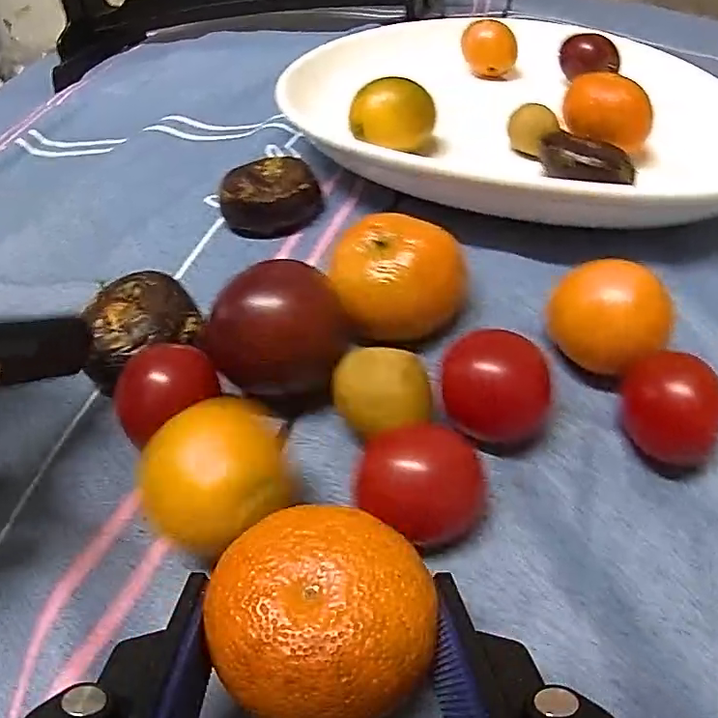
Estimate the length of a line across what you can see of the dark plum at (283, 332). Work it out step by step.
Physical size ≈ 3.8 cm
Opposite edges: (216, 298), (339, 361)
Size in the image = sqrt((339 - 216)^2 + (361 - 298)^2) = 138 px
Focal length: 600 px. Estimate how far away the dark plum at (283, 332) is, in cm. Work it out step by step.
Distance = focal length * physical size / size in the image = 600 * 3.8 / 138 = 16.5 cm
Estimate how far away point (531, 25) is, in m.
0.310
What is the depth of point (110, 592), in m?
0.141
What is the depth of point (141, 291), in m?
0.180
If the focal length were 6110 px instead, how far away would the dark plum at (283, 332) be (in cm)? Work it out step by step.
Distance = focal length * physical size / size in the image = 6110 * 3.8 / 138 = 168.2 cm
